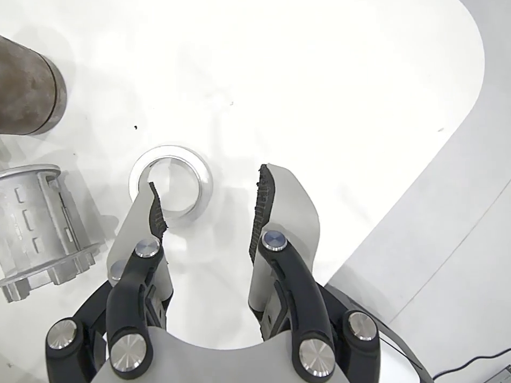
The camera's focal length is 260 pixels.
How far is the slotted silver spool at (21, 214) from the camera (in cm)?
13.1
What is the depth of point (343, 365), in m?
0.063
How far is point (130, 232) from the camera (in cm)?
9.6
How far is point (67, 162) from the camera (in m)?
0.164
